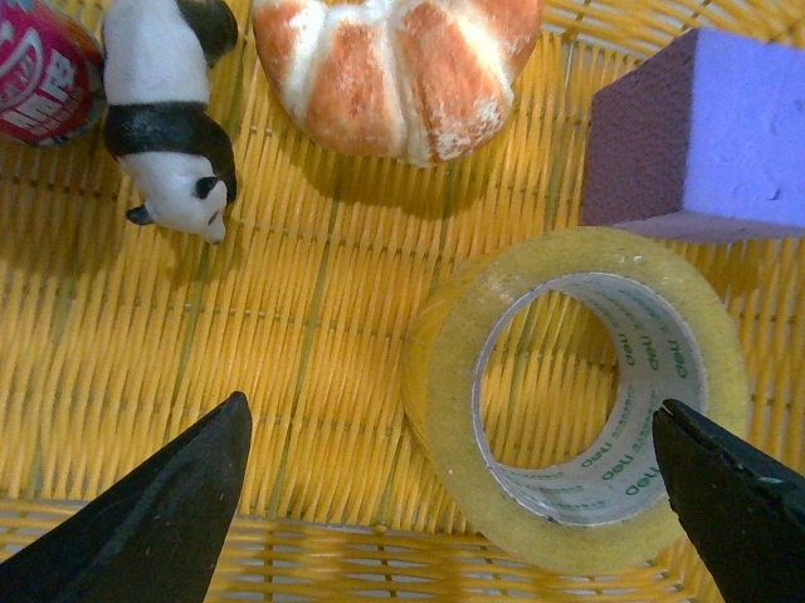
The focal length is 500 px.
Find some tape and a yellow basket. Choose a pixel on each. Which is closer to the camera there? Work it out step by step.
Tape: at (591, 514), depth ≈ 16.2 cm
Yellow basket: at (135, 327), depth ≈ 18.7 cm
Comparison: 16.2 < 18.7
Closer to the camera: tape
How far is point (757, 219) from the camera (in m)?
0.160
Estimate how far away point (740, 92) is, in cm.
15.7
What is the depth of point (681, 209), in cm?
15.5
